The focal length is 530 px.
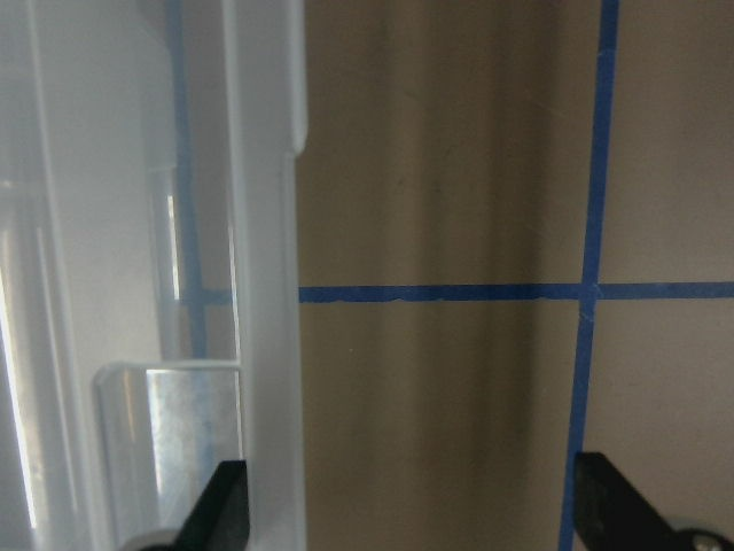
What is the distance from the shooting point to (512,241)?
1.038 ft

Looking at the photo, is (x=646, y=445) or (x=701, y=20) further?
(x=646, y=445)

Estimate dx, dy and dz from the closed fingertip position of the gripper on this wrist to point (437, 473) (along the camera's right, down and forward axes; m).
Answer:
(0.033, 0.071, 0.187)

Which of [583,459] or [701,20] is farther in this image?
[701,20]

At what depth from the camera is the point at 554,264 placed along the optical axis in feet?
1.049

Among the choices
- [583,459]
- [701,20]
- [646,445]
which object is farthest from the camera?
[646,445]

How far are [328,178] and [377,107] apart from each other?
48mm

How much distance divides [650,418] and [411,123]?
0.241 m

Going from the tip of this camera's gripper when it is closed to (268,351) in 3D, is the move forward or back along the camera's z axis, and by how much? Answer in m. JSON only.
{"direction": "forward", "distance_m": 0.091}

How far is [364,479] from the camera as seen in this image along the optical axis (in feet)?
1.140

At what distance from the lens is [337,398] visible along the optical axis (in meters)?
0.336

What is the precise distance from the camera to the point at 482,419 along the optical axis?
1.115 feet

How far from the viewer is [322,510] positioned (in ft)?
1.154

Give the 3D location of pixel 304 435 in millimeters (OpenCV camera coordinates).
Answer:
(-41, 102, 341)

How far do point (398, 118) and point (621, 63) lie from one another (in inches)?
5.01

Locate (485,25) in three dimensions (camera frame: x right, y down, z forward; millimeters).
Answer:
(63, -136, 291)

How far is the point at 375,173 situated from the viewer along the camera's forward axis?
1.007 feet

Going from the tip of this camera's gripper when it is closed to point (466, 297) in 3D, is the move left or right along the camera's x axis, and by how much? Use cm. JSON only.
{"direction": "right", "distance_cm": 4.7}

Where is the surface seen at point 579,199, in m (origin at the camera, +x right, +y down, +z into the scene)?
(0.123, -0.045, 0.312)

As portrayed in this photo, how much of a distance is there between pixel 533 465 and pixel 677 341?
0.119 meters

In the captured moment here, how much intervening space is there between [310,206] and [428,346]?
0.111 m

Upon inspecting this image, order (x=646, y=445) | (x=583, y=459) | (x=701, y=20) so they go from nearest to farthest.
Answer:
(x=583, y=459) < (x=701, y=20) < (x=646, y=445)

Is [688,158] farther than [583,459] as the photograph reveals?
Yes

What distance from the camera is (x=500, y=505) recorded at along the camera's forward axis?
353 mm

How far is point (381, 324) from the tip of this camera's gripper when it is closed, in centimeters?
16.8

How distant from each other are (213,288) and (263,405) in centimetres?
10.2

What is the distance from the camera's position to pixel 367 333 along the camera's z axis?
0.327m
